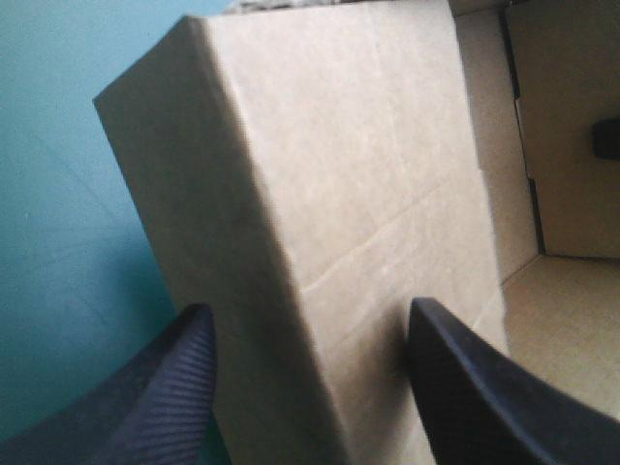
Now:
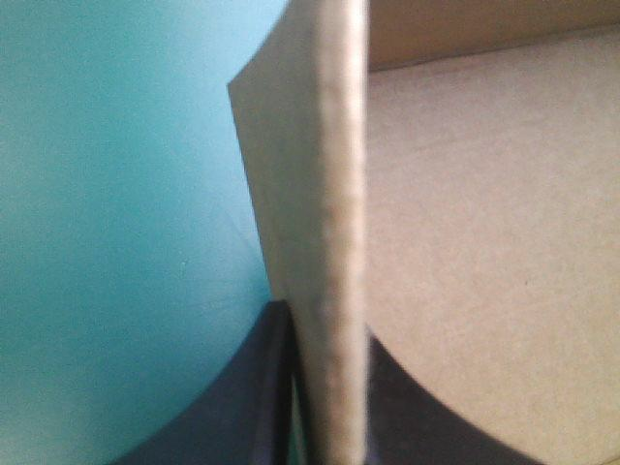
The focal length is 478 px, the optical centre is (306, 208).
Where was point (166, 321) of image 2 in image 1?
[27, 265]
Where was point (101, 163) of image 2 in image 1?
out of view
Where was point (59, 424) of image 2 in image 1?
out of view
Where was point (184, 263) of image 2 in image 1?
[40, 209]
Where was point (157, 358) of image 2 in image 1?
[22, 301]
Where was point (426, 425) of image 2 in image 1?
on the gripper
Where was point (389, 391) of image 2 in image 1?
on the gripper
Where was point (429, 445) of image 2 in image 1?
on the gripper
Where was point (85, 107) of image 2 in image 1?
out of view
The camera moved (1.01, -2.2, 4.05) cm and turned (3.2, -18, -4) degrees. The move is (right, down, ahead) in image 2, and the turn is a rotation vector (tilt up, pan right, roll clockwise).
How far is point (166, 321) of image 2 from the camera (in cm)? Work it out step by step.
Match in image 1: (27, 265)
Lens distortion: small
Corrected for the turn = (27, 265) rotated by (-3.2, 18, 4) degrees = (197, 272)
Shift in y = 272 - 321 = -49 px
Pixels from centre = 272 - 208 = 64 px
Depth = (focal length × move down - pixels from centre × move ahead) / shift = (478 × (-2.2) - 64 × 4.05) / (-49) = (-1051.6 - 259.2) / (-49) = -1310.8 / (-49) = 26.8 cm
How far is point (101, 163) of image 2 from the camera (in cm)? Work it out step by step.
Match in image 1: out of view, so can't triangulate
Depth by eye ≈ 29.3 cm
